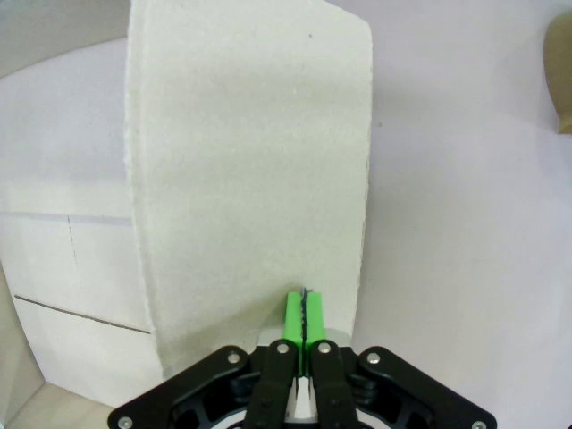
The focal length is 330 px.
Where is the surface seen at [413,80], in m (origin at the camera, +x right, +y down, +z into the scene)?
(0.080, -0.084, 0.166)

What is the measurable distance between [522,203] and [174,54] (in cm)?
21.8

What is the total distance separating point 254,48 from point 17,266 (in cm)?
30.9

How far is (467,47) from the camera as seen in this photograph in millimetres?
153

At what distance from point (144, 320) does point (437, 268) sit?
22.1 cm

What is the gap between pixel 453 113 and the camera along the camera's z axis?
0.549 feet

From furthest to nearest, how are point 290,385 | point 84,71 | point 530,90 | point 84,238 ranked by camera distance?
1. point 84,238
2. point 84,71
3. point 530,90
4. point 290,385

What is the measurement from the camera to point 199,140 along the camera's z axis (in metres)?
0.104

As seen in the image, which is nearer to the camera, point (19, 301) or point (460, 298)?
point (460, 298)

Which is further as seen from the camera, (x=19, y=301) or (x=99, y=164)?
(x=19, y=301)

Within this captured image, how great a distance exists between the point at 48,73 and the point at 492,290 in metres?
0.374

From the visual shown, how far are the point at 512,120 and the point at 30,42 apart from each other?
37.1 cm

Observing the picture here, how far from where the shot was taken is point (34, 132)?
8.12 inches

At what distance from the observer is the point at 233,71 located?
0.104 m

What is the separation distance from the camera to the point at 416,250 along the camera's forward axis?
19.4 cm

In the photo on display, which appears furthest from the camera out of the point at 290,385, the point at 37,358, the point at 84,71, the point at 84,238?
the point at 37,358

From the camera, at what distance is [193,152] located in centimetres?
10.4

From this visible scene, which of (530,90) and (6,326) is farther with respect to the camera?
(6,326)

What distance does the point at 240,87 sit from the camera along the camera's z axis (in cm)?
10.7

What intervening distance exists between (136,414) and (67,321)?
24.7cm

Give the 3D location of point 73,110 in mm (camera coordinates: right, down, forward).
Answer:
(-150, -84, 197)

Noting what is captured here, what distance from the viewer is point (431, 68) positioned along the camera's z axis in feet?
0.530

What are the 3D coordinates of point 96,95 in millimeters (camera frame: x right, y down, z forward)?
(-127, -91, 192)
